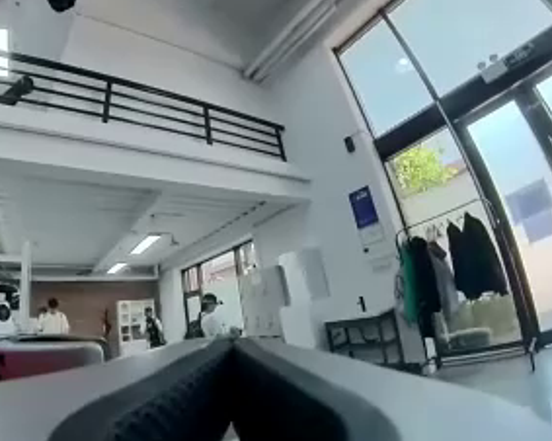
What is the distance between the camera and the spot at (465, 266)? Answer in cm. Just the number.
250
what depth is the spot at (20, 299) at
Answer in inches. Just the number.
64
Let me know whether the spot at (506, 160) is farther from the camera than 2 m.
Yes
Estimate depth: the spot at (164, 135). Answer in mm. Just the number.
2729
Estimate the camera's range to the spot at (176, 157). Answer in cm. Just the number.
279
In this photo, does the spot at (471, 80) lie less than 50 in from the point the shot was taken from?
No
